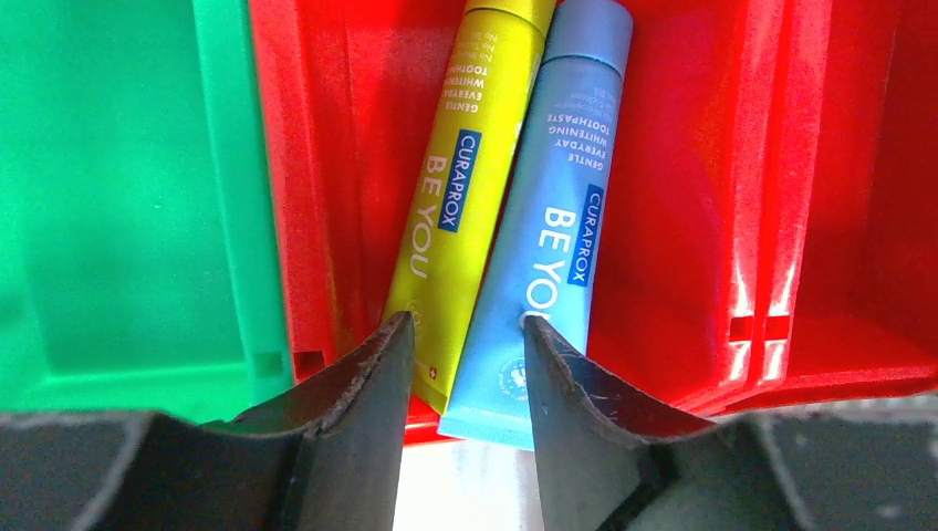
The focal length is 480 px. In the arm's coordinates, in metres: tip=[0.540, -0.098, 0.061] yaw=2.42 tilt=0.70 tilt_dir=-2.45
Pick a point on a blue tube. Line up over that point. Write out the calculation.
Blue tube: pixel (539, 277)
Spot straight below the gripper: (465, 321)
Error right in the picture: about 0.024 m
Error up in the picture: about 0.014 m
Picture right, in the arm's axes = (cos(yaw), sin(yaw)) = (cos(2.42), sin(2.42)) = (-0.751, 0.661)
Picture up, in the arm's axes = (-sin(yaw), cos(yaw)) = (-0.661, -0.751)
Move = error right * picture right + error up * picture up = 0.024 * (-0.751, 0.661) + 0.014 * (-0.661, -0.751) = (-0.027, 0.005) m
New position = tip + move = (0.540, -0.098) + (-0.027, 0.005) = (0.513, -0.093) m
Length of the move = sqrt((-0.027)^2 + 0.005^2) = 0.027 m
Lined up before moving (within 0.02 m)? 0.027 >= 0.02, so no
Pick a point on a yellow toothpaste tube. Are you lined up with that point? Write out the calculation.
Yellow toothpaste tube: pixel (502, 28)
Spot straight below the gripper: (465, 321)
Error right in the picture: about 0.013 m
Error up in the picture: about 0.091 m
Picture right, in the arm's axes = (cos(yaw), sin(yaw)) = (cos(2.42), sin(2.42)) = (-0.751, 0.661)
Picture up, in the arm's axes = (-sin(yaw), cos(yaw)) = (-0.661, -0.751)
Move = error right * picture right + error up * picture up = 0.013 * (-0.751, 0.661) + 0.091 * (-0.661, -0.751) = (-0.070, -0.060) m
New position = tip + move = (0.540, -0.098) + (-0.070, -0.060) = (0.470, -0.158) m
Length of the move = sqrt((-0.070)^2 + (-0.060)^2) = 0.092 m
Lined up (within 0.02 m)? 0.092 >= 0.02, so no
